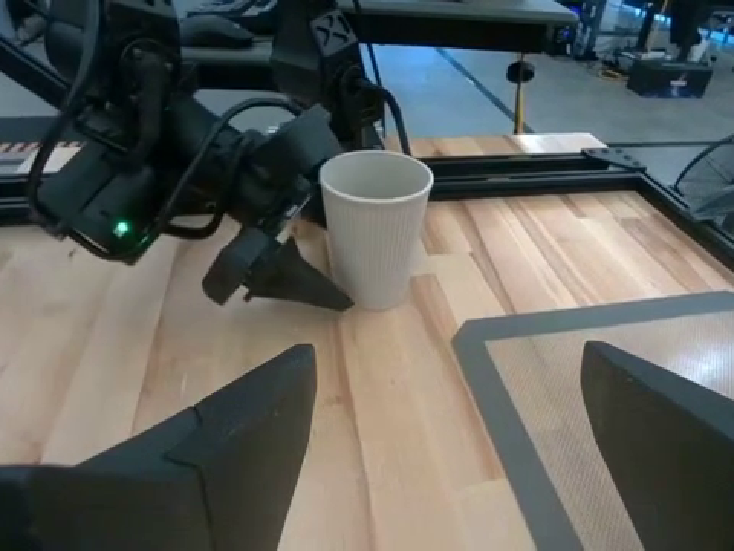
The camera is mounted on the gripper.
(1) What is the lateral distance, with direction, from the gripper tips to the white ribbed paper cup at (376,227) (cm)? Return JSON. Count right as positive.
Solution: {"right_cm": -3.2}
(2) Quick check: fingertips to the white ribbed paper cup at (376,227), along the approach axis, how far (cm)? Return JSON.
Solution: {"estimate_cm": 25.0}
